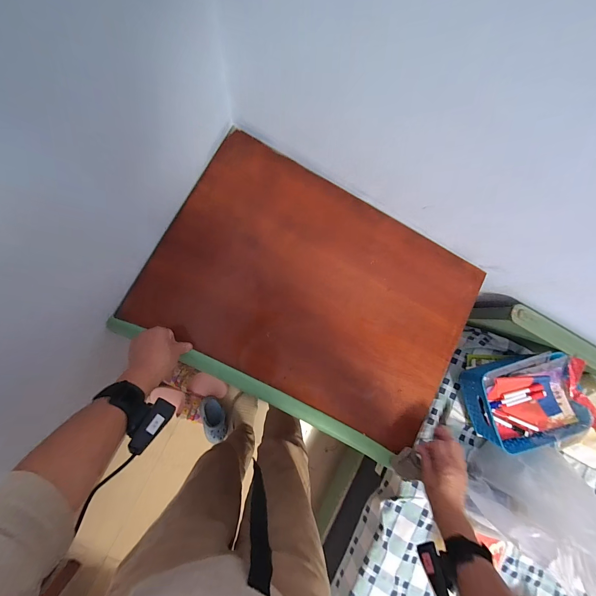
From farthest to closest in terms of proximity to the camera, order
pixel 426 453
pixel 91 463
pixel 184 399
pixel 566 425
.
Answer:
pixel 184 399 → pixel 566 425 → pixel 426 453 → pixel 91 463

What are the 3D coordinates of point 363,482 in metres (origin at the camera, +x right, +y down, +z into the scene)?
(0.215, 0.605, 0.908)

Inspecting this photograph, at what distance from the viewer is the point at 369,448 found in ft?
1.791

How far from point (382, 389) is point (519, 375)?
0.365 metres

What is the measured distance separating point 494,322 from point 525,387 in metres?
0.181

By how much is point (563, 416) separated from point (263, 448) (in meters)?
0.727

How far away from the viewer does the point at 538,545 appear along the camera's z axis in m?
0.519

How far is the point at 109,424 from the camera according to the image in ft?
1.078

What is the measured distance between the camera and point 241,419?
41.45 inches

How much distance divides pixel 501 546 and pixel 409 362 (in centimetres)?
54.3

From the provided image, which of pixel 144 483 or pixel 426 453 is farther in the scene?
pixel 144 483

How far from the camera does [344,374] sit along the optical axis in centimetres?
56.6

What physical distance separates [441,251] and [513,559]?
2.797 ft

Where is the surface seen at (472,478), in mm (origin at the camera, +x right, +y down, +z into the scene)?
(440, 455, 697)

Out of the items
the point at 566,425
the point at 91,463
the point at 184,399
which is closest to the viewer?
the point at 91,463

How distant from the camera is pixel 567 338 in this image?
64.0 centimetres

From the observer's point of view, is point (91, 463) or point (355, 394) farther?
point (355, 394)

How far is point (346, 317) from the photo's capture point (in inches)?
22.55

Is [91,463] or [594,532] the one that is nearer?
[91,463]

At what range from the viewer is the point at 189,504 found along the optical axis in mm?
516

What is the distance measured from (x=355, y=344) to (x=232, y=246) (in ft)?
1.051

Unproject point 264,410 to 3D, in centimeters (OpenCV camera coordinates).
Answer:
(-12.8, 43.0, 105.7)

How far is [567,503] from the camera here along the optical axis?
0.576 metres
